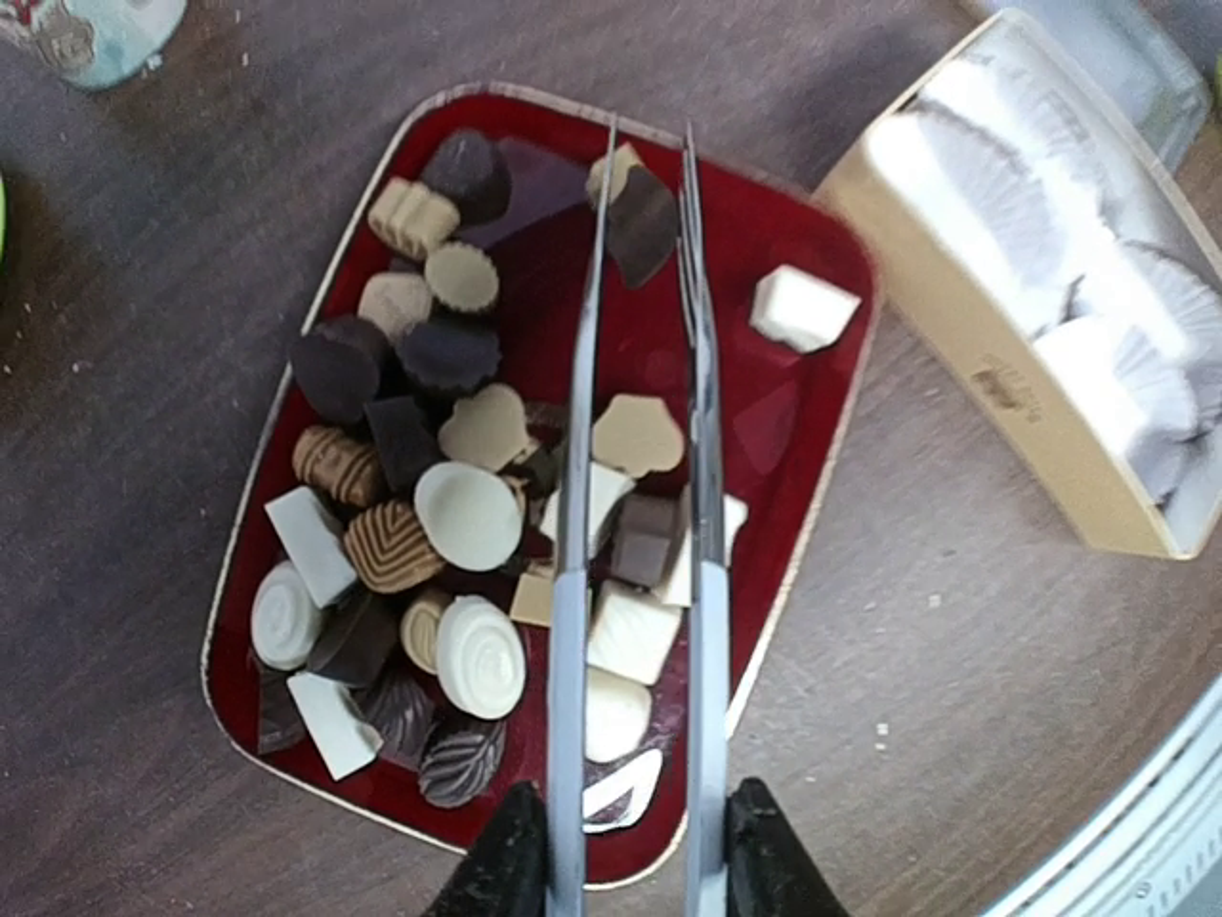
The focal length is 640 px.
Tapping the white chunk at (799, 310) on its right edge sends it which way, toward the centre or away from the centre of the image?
toward the centre
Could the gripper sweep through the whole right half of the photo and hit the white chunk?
yes
